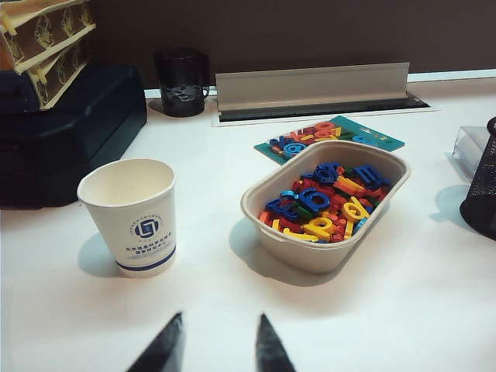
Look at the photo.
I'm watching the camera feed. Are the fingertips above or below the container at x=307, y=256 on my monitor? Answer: below
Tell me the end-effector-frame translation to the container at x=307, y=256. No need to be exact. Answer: right 5 centimetres; down 11 centimetres; forward 16 centimetres
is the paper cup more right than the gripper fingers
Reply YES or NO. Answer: NO
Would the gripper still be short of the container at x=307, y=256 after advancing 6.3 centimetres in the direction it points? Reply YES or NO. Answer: YES
